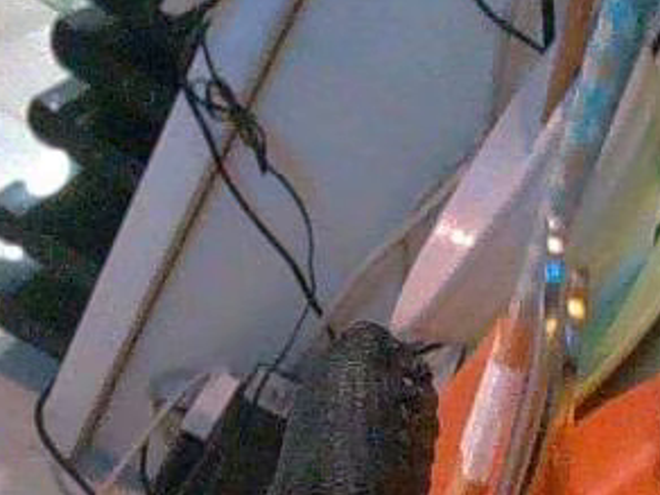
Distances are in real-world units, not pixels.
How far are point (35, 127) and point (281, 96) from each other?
224 millimetres

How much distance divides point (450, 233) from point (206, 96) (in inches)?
8.48

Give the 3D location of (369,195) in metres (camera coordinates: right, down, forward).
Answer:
(0.027, -0.033, 0.606)

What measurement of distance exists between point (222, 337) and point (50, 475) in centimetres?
20.4

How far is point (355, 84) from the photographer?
1.889 feet

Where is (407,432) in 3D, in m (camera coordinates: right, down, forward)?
(0.007, 0.018, 0.084)

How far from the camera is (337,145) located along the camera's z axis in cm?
59.8

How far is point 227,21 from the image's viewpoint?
1.885ft

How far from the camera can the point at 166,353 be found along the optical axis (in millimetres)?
727

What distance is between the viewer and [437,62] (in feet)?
1.812

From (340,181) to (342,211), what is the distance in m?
0.021

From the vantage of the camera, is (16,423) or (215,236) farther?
(16,423)

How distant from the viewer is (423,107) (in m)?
0.568

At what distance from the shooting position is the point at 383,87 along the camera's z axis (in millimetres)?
571

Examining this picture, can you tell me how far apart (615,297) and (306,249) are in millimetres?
334

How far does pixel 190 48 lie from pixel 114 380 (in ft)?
0.959

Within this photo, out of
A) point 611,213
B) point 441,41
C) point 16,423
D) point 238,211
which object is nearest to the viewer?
point 611,213

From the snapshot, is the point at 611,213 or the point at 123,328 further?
the point at 123,328

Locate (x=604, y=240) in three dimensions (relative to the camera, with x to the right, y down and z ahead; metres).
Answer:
(0.098, -0.003, 0.317)

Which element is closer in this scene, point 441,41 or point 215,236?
point 441,41

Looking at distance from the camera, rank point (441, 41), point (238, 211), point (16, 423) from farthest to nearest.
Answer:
point (16, 423), point (238, 211), point (441, 41)

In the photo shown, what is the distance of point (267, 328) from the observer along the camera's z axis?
0.681m

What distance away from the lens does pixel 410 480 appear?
80 millimetres
